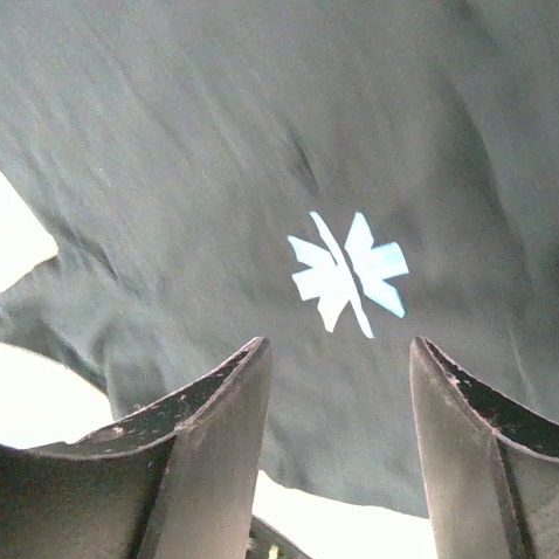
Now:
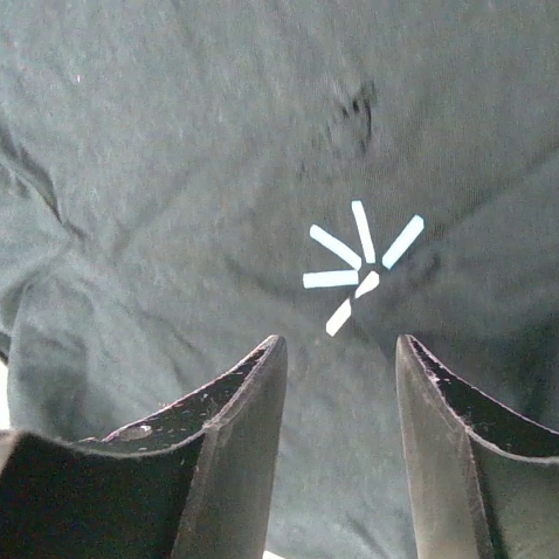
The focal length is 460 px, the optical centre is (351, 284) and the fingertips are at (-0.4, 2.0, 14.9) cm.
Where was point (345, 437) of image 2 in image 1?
[369, 407]
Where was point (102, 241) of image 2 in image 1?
[151, 289]
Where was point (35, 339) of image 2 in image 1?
[123, 374]
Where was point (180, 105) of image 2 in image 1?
[178, 181]
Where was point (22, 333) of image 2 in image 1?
[113, 372]
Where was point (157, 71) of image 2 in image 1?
[156, 162]
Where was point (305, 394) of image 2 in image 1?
[328, 379]
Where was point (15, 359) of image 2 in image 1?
[113, 392]
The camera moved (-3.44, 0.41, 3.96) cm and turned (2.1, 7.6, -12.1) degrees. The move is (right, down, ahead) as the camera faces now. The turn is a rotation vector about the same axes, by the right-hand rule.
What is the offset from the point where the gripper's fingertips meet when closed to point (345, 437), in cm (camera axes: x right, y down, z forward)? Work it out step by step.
Match in image 1: (369, 407)
Lens distortion: small
Corrected for the turn = (369, 407) rotated by (-2.1, -7.6, 12.1) degrees = (280, 421)
Shift in x = 280 - 345 = -65 px
Pixels from centre = 280 - 351 = -71 px
Depth = (focal length * move right - pixels from centre * move ahead) / shift = (460 * (-3.44) - (-71) * 3.96) / (-65) = (-1582.4 - (-281.16)) / (-65) = -1301.24 / (-65) = 20.0 cm
Right of the camera = (x - centre x) * depth / focal length = (345 - 351) * 20.0 / 460 = -0.3 cm
Down from the camera = (y - centre y) * depth / focal length = (437 - 284) * 20.0 / 460 = 6.7 cm
From the fingertips = (right, down, depth) - fingertips = (-0.3, 6.7, 20.0) - (-0.4, 2.0, 14.9) = (0.1, 4.7, 5.1) cm
Is that point where the fingertips would close? no
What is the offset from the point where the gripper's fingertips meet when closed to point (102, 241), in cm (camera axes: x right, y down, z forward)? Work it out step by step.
Match in image 1: (151, 289)
Lens distortion: small
Corrected for the turn = (151, 289) rotated by (-2.1, -7.6, 12.1) degrees = (76, 255)
Shift in x = 76 - 102 = -26 px
Pixels from centre = 76 - 351 = -275 px
Depth = (focal length * move right - pixels from centre * move ahead) / shift = (460 * (-3.44) - (-275) * 3.96) / (-26) = (-1582.4 - (-1089)) / (-26) = -493.4 / (-26) = 19.0 cm
Right of the camera = (x - centre x) * depth / focal length = (102 - 351) * 19.0 / 460 = -10.3 cm
Down from the camera = (y - centre y) * depth / focal length = (241 - 284) * 19.0 / 460 = -1.8 cm
From the fingertips = (right, down, depth) - fingertips = (-10.3, -1.8, 19.0) - (-0.4, 2.0, 14.9) = (-9.9, -3.8, 4.1) cm
Is that point where the fingertips would close? no
